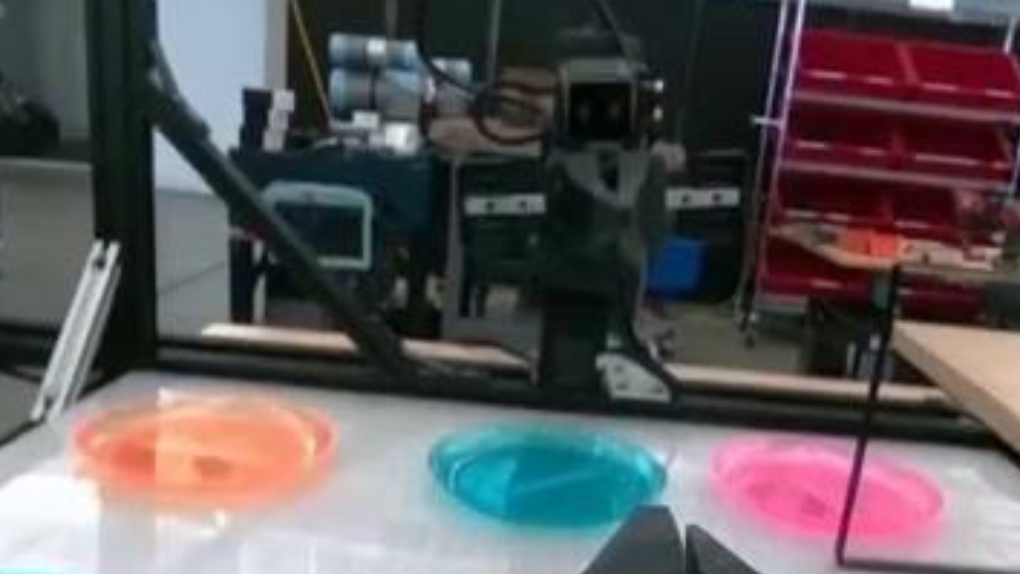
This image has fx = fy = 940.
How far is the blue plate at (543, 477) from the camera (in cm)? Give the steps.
Actual span ≈ 14.8 cm
Edges: (436, 477), (664, 477)
Apparent span = 664 - 436 = 228 px
Depth = focal length * actual span / apparent span = 940 * 14.8 / 228 = 61.0 cm
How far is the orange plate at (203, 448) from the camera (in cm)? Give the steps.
Actual span ≈ 15.0 cm
Edges: (79, 451), (329, 451)
Apparent span = 329 - 79 = 250 px
Depth = focal length * actual span / apparent span = 940 * 15.0 / 250 = 56.4 cm
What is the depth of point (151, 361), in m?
0.74
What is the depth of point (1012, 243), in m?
3.17
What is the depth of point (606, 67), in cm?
57.5
